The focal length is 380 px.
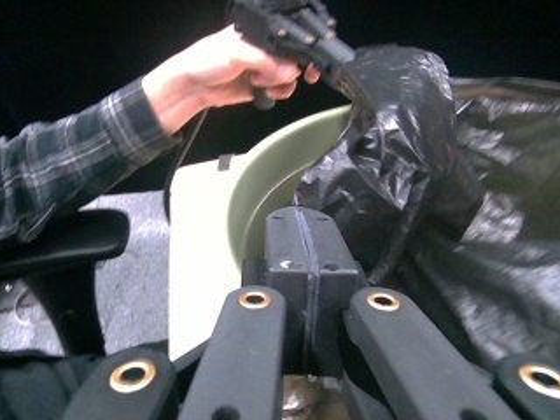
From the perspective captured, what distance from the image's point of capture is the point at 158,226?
5.028 feet

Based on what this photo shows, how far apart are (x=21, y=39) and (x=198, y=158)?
0.61 metres

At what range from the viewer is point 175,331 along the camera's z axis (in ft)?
1.20

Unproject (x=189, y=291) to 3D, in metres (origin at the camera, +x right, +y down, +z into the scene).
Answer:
(-0.096, 0.087, 0.401)

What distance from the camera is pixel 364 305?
0.231 ft

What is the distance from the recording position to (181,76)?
1.229ft

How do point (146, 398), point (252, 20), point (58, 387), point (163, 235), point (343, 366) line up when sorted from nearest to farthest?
point (146, 398) → point (343, 366) → point (252, 20) → point (58, 387) → point (163, 235)

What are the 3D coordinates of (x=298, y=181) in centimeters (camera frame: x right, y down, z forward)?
(1.2, -2.0, 26.4)

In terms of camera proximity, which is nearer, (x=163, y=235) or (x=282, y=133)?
(x=282, y=133)

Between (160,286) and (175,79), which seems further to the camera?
(160,286)

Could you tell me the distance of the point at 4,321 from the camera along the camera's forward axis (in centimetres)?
119.4

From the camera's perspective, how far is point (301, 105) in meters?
1.25

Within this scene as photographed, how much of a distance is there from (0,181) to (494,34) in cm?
138.5

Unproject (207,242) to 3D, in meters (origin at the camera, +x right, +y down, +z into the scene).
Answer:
(-0.088, 0.039, 0.458)

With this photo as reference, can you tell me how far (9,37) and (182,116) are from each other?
3.170 ft

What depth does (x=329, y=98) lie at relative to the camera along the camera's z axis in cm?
124.6

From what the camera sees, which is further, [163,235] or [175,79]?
[163,235]

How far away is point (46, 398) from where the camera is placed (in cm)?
35.5

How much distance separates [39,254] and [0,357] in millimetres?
115

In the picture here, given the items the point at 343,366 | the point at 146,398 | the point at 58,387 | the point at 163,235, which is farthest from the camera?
the point at 163,235

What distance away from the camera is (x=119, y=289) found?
4.234 feet

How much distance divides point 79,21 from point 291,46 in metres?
0.98

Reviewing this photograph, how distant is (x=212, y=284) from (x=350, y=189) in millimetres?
277
